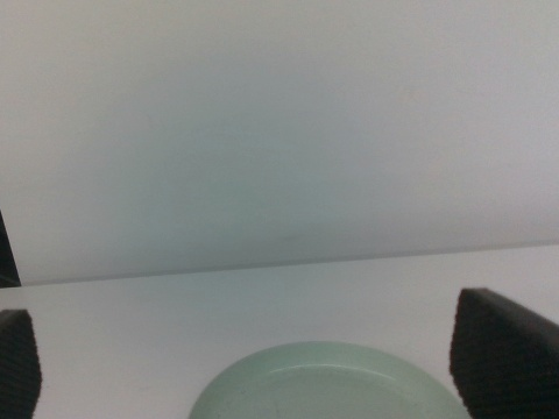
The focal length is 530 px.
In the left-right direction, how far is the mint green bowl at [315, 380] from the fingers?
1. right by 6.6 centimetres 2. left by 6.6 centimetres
1.
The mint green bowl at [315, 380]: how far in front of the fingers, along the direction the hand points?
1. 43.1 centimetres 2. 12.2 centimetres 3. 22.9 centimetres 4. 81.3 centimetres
3.
